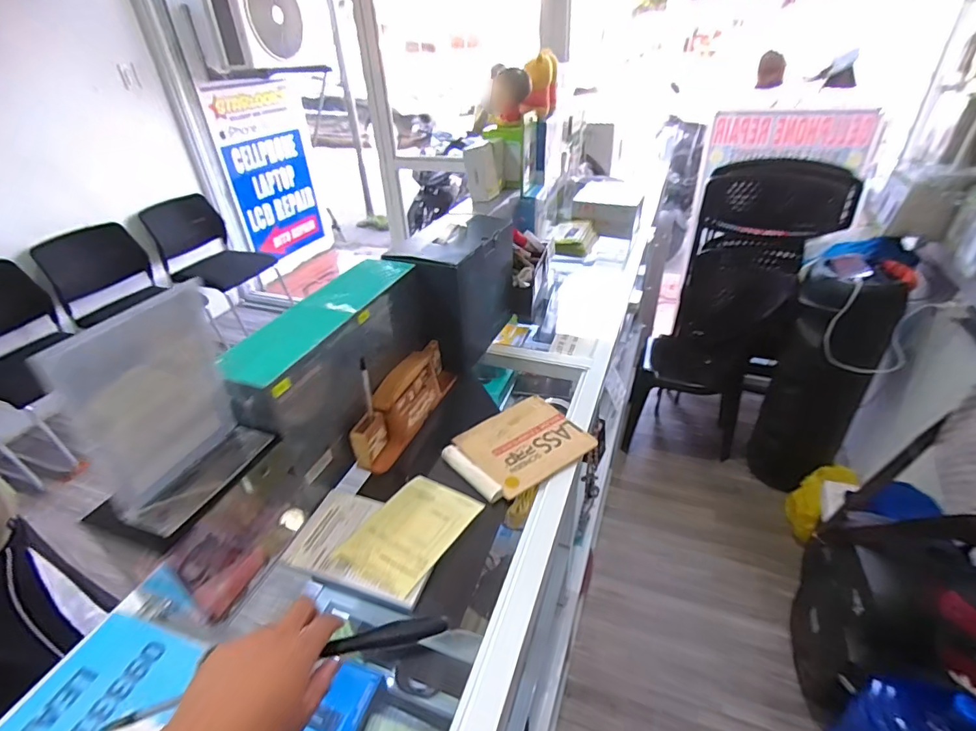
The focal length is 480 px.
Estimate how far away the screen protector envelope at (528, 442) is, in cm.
67.1
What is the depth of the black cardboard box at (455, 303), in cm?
84.8
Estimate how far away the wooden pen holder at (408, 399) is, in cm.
71.3
